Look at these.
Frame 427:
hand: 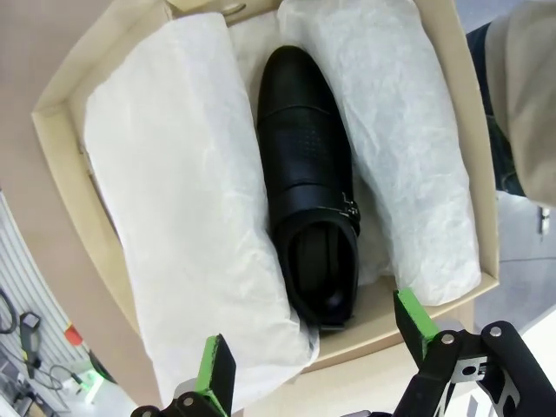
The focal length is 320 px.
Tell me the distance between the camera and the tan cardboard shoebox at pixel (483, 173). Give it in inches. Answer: The camera is 9.6 inches from the tan cardboard shoebox at pixel (483, 173).
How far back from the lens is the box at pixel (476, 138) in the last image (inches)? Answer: I'd say 9.4 inches.
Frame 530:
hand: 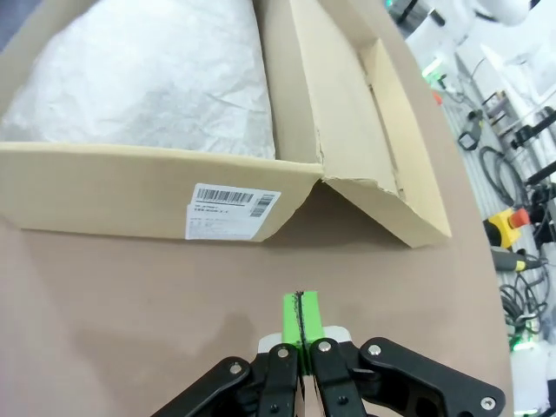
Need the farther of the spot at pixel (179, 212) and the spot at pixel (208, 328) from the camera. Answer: The spot at pixel (208, 328).
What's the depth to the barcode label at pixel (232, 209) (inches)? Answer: About 7.5 inches.
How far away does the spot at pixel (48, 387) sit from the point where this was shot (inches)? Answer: Depth: 6.3 inches.
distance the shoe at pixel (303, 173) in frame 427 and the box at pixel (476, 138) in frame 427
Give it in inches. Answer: They're about 6.3 inches apart.
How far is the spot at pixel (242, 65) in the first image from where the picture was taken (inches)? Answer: It's about 11.8 inches away.
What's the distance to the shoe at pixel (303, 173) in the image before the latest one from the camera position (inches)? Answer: Approximately 9.7 inches.
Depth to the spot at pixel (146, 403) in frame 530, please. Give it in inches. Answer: Somewhere near 7.3 inches.
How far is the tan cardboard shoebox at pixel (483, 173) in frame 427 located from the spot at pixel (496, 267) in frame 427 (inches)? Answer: I'd say 3.9 inches.
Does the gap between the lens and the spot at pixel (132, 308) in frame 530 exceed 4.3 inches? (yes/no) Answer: yes
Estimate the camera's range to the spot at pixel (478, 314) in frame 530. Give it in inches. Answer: That's 13.2 inches.
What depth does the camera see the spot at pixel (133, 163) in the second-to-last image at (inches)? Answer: The spot at pixel (133, 163) in the second-to-last image sits about 10.2 inches away.
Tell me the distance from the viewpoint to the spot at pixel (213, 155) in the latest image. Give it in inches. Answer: Its depth is about 5.7 inches.
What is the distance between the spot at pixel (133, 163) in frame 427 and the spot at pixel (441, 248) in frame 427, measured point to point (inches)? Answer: I'd say 11.4 inches.
